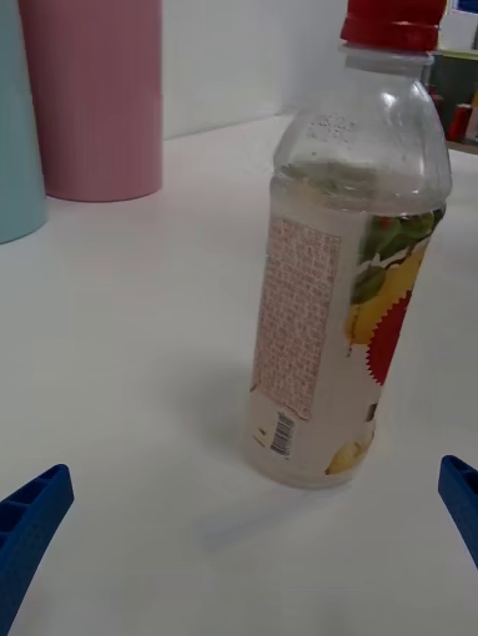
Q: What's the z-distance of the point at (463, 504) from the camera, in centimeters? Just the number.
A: 11.8
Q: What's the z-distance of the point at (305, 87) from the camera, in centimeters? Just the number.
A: 106.7
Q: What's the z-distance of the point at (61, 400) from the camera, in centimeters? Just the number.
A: 27.7
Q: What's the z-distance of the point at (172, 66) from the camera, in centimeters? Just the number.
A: 74.7
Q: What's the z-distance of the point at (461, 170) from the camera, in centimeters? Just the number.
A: 78.5
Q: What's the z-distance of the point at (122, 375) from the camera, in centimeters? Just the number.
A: 29.8
